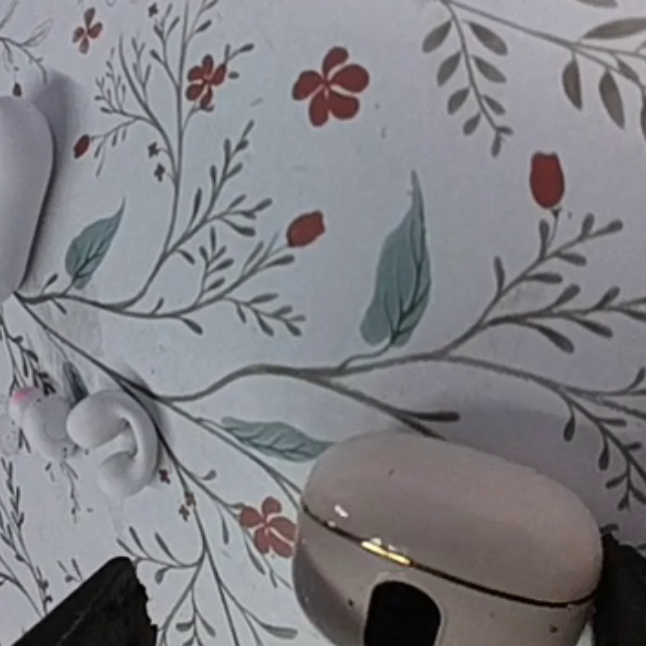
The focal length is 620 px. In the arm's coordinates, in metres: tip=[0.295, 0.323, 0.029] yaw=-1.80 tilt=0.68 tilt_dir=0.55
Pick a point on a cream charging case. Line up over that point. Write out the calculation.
Cream charging case: at (451, 562)
Going straight down, the gripper lands at: (370, 590)
Offset right in the image ≈ 0.014 m
Offset up in the image ≈ 0.009 m
Image right, in the arm's axes = (cos(yaw), sin(yaw)) = (cos(-1.80), sin(-1.80)) = (-0.227, -0.974)
Image up, in the arm's axes = (-sin(yaw), cos(yaw)) = (0.974, -0.227)
Move = offset right * image right + offset up * image up = 0.014 * (-0.227, -0.974) + 0.009 * (0.974, -0.227) = (0.006, -0.016) m
New position = tip + move = (0.295, 0.323) + (0.006, -0.016) = (0.301, 0.307) m
Length of the move = sqrt(0.006^2 + (-0.016)^2) = 0.017 m
Lined up already (within 0.02 m)? 0.017 < 0.02, so yes
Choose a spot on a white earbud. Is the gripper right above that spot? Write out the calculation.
White earbud: at (110, 420)
Going straight down, the gripper lands at: (370, 590)
Offset right in the image ≈ -0.080 m
Offset up in the image ≈ 0.018 m
Image right, in the arm's axes = (cos(yaw), sin(yaw)) = (cos(-1.80), sin(-1.80)) = (-0.227, -0.974)
Image up, in the arm's axes = (-sin(yaw), cos(yaw)) = (0.974, -0.227)
Move = offset right * image right + offset up * image up = -0.080 * (-0.227, -0.974) + 0.018 * (0.974, -0.227) = (0.036, 0.074) m
New position = tip + move = (0.295, 0.323) + (0.036, 0.074) = (0.331, 0.397) m
Length of the move = sqrt(0.036^2 + 0.074^2) = 0.082 m
Lined up (within 0.02 m)? 0.082 >= 0.02, so no
